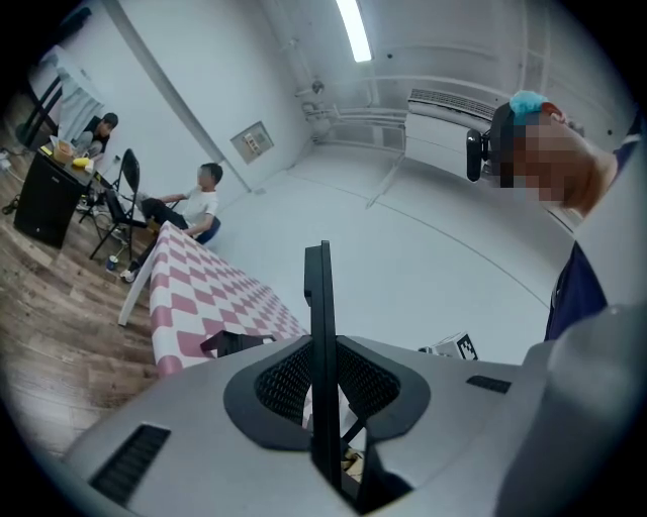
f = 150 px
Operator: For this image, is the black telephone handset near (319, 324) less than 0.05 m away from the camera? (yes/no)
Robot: no
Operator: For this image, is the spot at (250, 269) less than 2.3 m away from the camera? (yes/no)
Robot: yes
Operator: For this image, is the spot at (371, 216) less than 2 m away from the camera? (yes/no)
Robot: yes
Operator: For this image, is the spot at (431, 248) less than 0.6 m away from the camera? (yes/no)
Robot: no
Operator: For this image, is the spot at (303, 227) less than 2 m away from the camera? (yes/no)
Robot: yes
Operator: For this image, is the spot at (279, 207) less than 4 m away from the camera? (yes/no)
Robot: yes
